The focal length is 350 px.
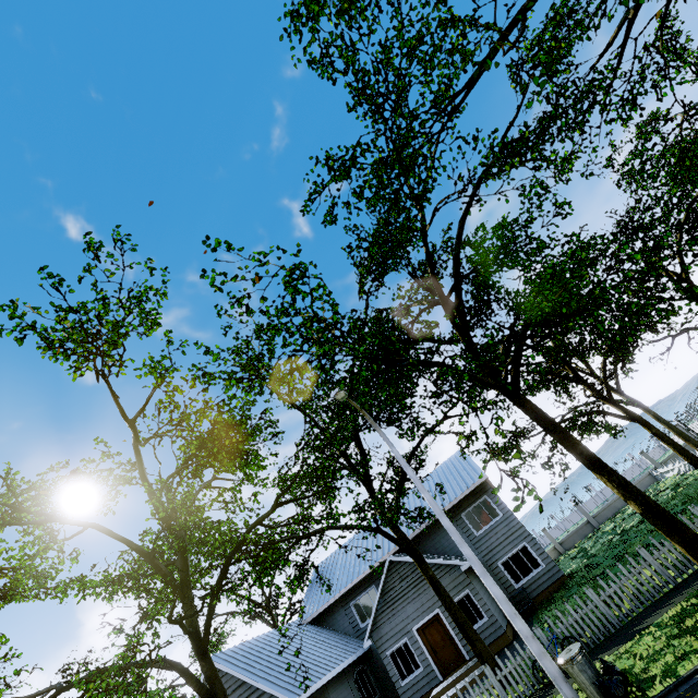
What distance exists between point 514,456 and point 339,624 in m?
23.1

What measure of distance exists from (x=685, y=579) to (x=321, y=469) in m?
13.6

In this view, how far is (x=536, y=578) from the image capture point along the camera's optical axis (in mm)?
18844

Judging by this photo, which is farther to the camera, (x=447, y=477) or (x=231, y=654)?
(x=447, y=477)

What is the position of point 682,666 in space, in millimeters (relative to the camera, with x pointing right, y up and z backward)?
(6664, -6359, -6980)

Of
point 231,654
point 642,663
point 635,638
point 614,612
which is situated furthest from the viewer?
point 231,654

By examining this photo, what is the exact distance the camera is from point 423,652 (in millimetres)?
17125

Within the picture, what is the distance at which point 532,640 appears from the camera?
312 inches

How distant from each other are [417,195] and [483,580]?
30.9 ft

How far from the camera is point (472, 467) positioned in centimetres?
2342

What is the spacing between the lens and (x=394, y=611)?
18.3 metres

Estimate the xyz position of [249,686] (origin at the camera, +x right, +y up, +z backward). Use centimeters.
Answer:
(-433, -1464, -1513)

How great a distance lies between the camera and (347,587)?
21.9 meters

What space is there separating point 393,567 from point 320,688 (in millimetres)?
6093

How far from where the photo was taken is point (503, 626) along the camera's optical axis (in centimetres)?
1645

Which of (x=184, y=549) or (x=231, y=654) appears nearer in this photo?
(x=184, y=549)

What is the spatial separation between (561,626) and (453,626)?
27.4ft

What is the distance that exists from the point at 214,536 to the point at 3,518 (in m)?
7.01

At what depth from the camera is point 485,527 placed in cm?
2075

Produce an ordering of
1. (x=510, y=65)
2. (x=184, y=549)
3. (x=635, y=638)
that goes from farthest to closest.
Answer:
1. (x=184, y=549)
2. (x=635, y=638)
3. (x=510, y=65)

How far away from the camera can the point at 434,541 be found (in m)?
21.5

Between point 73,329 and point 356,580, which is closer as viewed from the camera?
point 73,329

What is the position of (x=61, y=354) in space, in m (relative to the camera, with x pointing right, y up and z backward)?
(-7.13, -0.15, -8.66)
